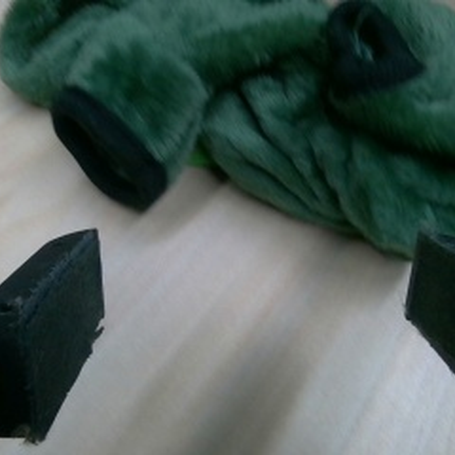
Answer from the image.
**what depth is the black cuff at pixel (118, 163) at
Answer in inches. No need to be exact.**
In this image, the depth of the black cuff at pixel (118, 163) is roughly 6 inches.

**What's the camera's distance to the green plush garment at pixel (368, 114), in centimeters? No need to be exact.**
In this image, the depth of the green plush garment at pixel (368, 114) is roughly 13 centimeters.

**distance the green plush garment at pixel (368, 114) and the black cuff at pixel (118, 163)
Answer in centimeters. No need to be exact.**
Going straight from the green plush garment at pixel (368, 114) to the black cuff at pixel (118, 163) covers 8 centimeters.

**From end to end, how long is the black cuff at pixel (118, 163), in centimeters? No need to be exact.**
The real-world length of the black cuff at pixel (118, 163) comes to approximately 5 centimeters.

